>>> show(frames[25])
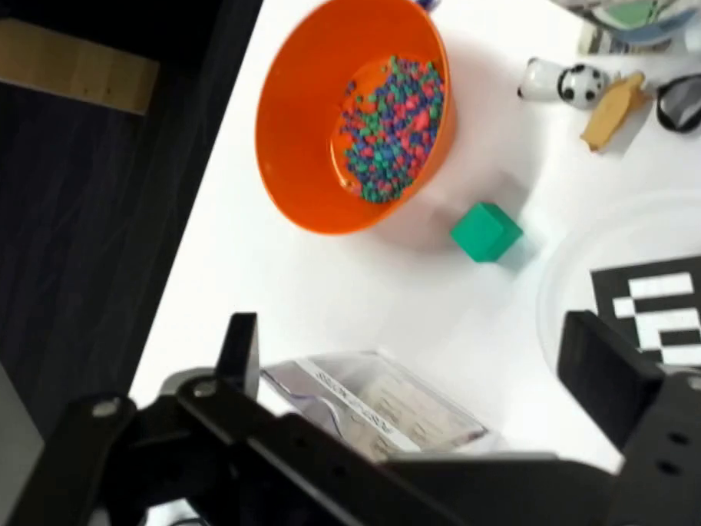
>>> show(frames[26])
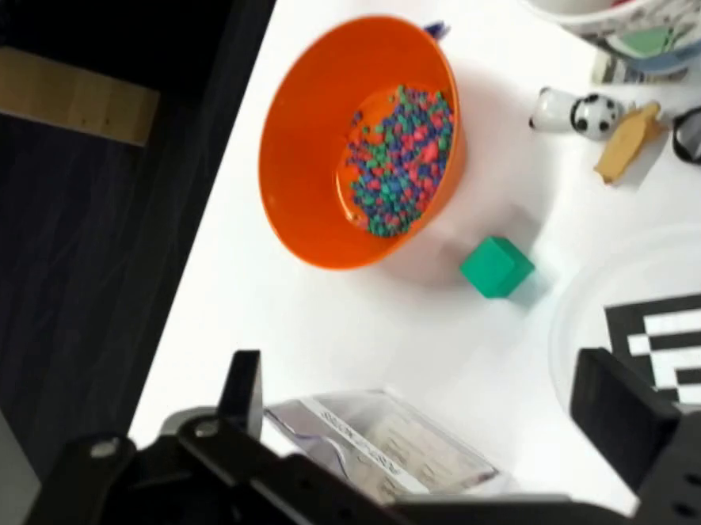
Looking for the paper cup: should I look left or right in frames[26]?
Right.
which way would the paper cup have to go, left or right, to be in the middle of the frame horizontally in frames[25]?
Left.
